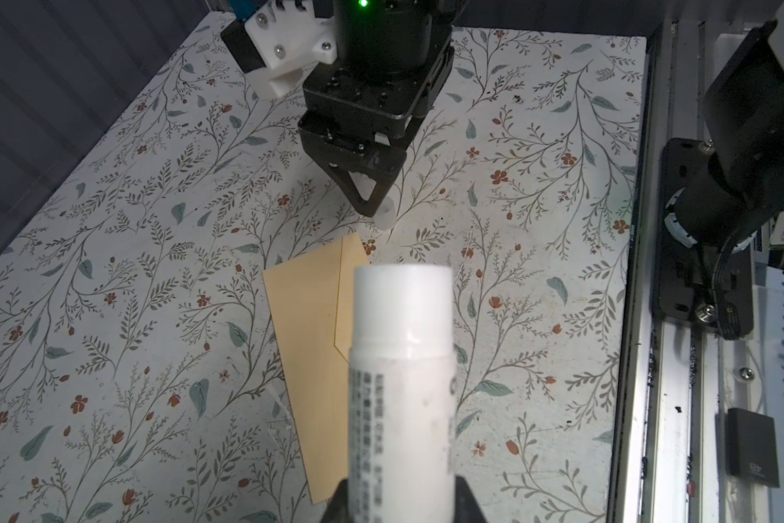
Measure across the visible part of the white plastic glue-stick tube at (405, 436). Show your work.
Physical span ≈ 2.0 cm
Endpoints: (349, 436), (450, 437)
Span in pixels = √((450 − 349)² + (437 − 436)²) = 101 px
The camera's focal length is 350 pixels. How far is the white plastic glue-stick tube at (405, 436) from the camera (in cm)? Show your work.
Depth = focal length × physical span ÷ span in pixels = 350 × 2.0 ÷ 101 = 6.9 cm
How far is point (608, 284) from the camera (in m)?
0.318
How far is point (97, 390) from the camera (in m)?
0.339
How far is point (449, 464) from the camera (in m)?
0.071
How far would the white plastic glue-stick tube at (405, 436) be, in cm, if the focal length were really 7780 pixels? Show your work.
Depth = focal length × physical span ÷ span in pixels = 7780 × 2.0 ÷ 101 = 154.1 cm
